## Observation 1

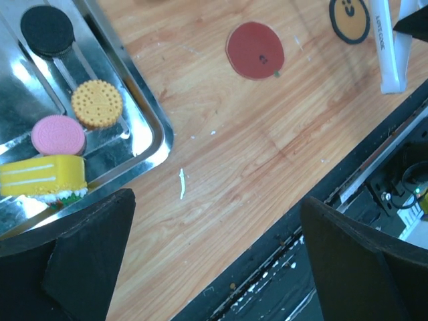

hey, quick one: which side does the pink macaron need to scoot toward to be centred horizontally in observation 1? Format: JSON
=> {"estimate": "right"}
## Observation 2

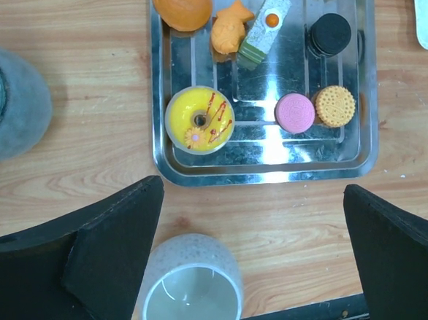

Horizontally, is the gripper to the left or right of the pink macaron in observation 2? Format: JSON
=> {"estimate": "left"}
